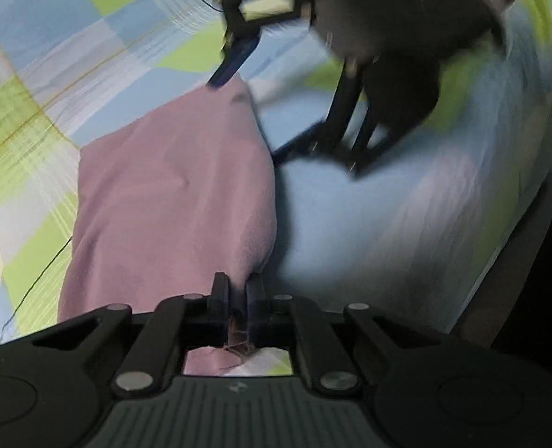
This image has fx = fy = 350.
> Which is farther from the spot the photo was taken from, the surface at (x=325, y=354) or the surface at (x=125, y=118)?
The surface at (x=125, y=118).
> Which is farther from the spot the photo was taken from, the surface at (x=400, y=408) or the surface at (x=38, y=228)?
The surface at (x=38, y=228).
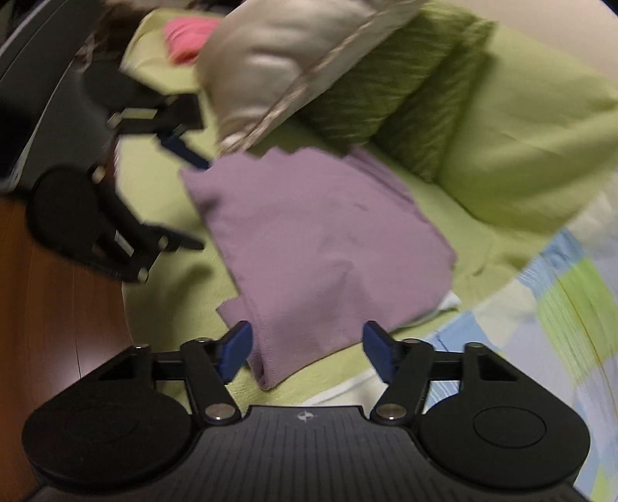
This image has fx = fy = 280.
> Which is farther from the spot the photo was taken from, the surface at (x=58, y=231) or the surface at (x=311, y=146)?
The surface at (x=311, y=146).
> Which is farther from the spot the photo was taken from, the surface at (x=306, y=285) or the surface at (x=474, y=185)?
The surface at (x=474, y=185).
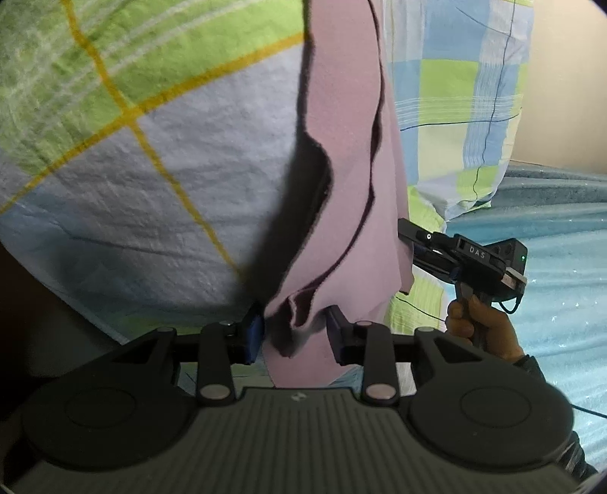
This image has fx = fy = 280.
> Which is farther from the spot the photo was taken from, the surface at (x=266, y=275) or the surface at (x=256, y=119)?
The surface at (x=266, y=275).
> Which is farther from the spot the photo was taken from, the surface at (x=78, y=120) or the surface at (x=249, y=351)?
The surface at (x=249, y=351).
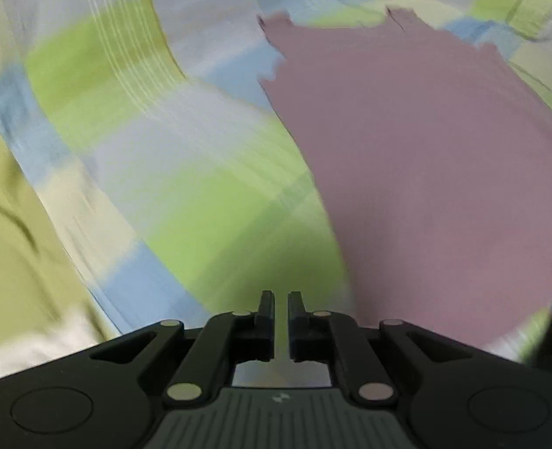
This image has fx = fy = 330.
> Which is farther from the spot the photo was taken from, the surface at (x=45, y=343) or the surface at (x=460, y=429)?
The surface at (x=45, y=343).
> Which is farther from the spot the photo was taken from, the surface at (x=65, y=343) or the surface at (x=124, y=189)?
The surface at (x=124, y=189).
